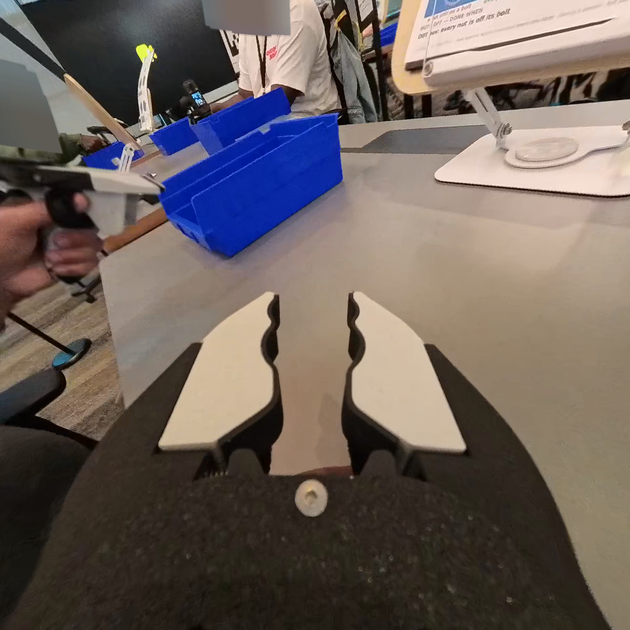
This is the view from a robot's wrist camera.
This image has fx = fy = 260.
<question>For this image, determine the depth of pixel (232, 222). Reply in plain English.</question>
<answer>The camera sees pixel (232, 222) at a depth of 15.5 in.</answer>
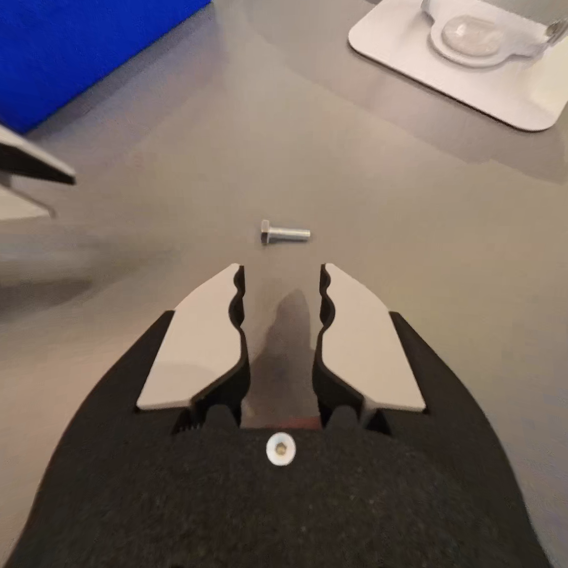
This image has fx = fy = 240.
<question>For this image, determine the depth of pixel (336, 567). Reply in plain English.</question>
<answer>The camera sees pixel (336, 567) at a depth of 1.4 in.</answer>
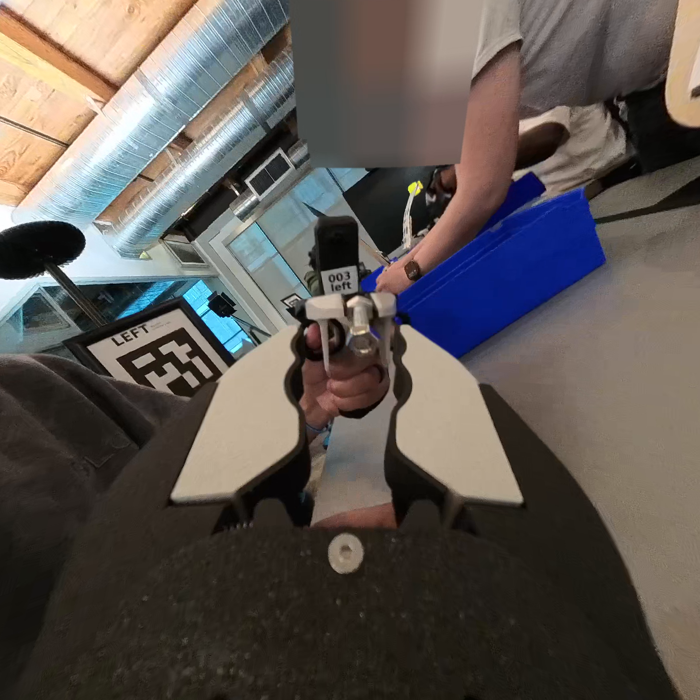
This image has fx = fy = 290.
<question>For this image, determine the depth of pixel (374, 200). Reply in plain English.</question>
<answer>The camera sees pixel (374, 200) at a depth of 148.8 in.</answer>
